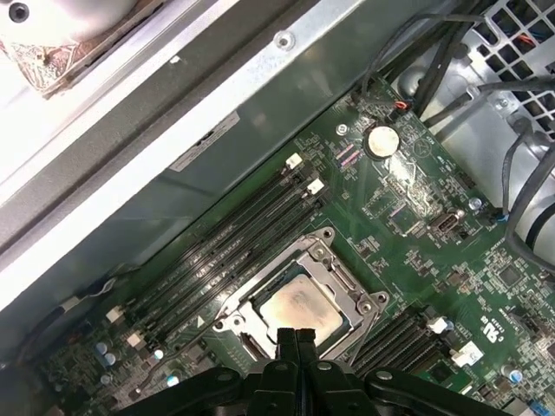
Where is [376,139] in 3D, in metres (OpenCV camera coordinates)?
(0.066, -0.047, 0.222)

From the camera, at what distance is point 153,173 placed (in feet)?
0.262

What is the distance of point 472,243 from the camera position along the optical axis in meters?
0.226

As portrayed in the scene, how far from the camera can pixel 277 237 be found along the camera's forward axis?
0.226 meters

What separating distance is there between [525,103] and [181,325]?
27.3 cm

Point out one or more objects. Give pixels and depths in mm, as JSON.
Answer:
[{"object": "cpu", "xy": [299, 307], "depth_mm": 219}]

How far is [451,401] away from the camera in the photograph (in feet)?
0.309

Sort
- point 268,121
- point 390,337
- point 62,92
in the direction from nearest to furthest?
point 268,121, point 390,337, point 62,92

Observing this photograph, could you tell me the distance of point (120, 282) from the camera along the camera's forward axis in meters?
0.226

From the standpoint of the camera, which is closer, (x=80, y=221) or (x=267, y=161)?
(x=80, y=221)

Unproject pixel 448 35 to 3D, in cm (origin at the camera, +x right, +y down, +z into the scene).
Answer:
(11.8, -12.1, 23.2)

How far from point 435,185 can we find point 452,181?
0.011 metres

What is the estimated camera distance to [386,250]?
8.93 inches

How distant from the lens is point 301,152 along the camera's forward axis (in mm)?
228

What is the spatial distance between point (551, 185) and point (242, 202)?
0.707 ft

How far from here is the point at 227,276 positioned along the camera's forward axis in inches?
8.93

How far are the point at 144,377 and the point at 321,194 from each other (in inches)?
6.65

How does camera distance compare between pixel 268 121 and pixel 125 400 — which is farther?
pixel 125 400
